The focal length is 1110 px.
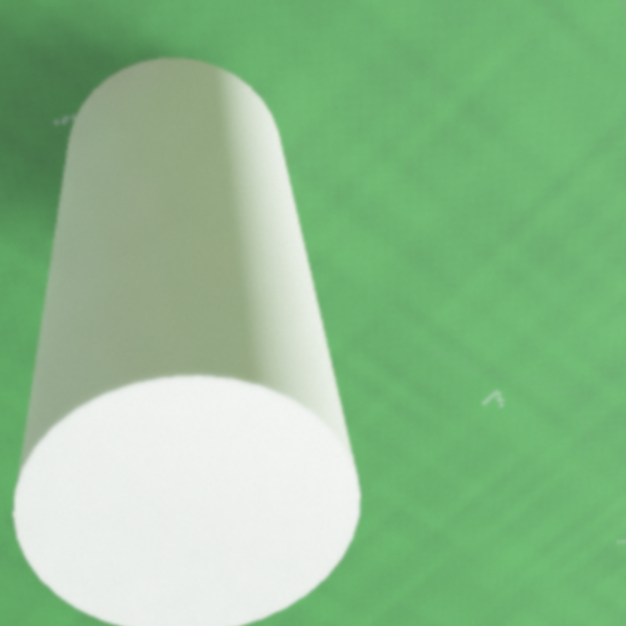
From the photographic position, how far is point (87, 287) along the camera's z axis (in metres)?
0.098

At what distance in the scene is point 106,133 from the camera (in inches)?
4.93

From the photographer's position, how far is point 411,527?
0.189 m

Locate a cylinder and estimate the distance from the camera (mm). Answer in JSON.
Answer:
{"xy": [181, 369], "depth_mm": 84}

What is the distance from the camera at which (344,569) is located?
0.632 feet

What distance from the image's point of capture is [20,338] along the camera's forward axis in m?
0.159

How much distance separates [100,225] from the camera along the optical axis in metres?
0.107

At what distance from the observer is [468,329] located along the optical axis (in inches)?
6.61
